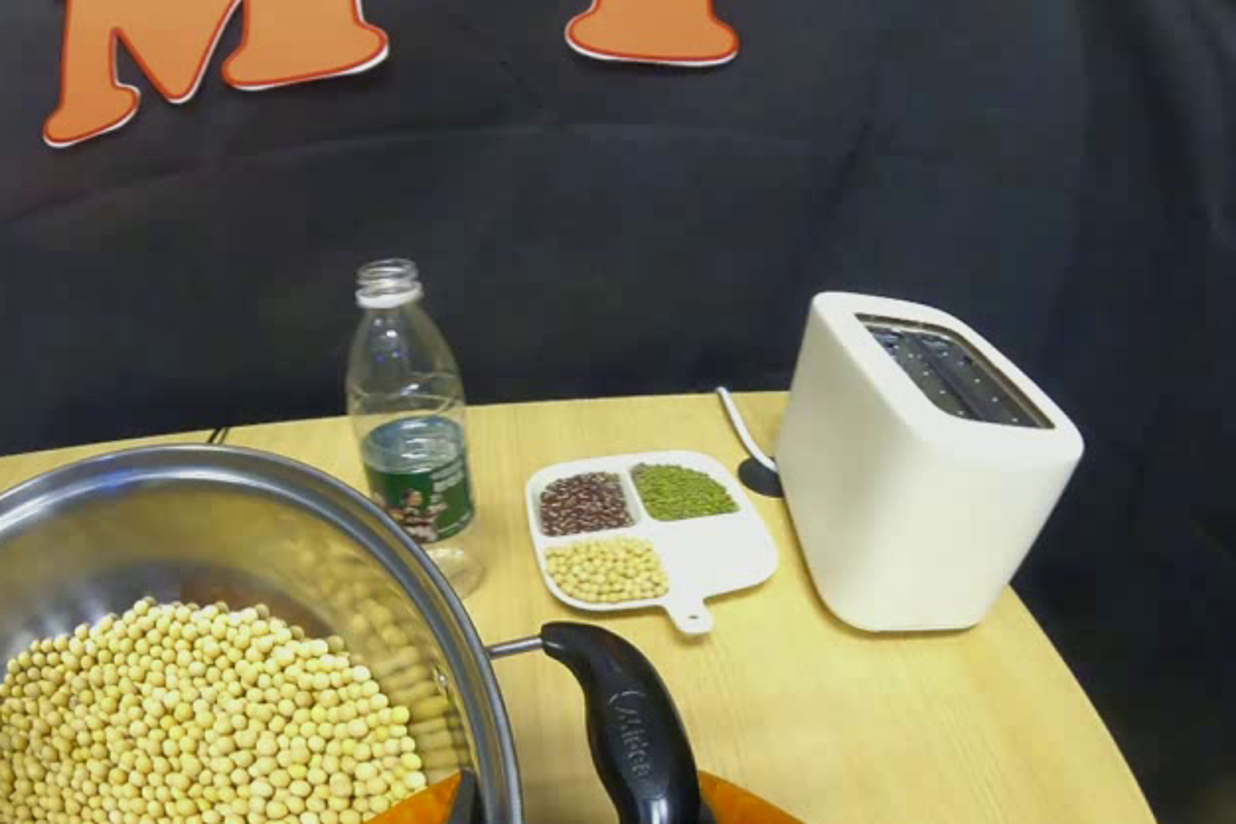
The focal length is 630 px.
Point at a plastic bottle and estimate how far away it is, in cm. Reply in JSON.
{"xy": [405, 376], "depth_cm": 27.5}
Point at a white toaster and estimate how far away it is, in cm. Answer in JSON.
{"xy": [930, 451], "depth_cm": 25.4}
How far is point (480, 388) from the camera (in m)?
0.609
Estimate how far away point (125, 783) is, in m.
0.149
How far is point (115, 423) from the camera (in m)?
0.561
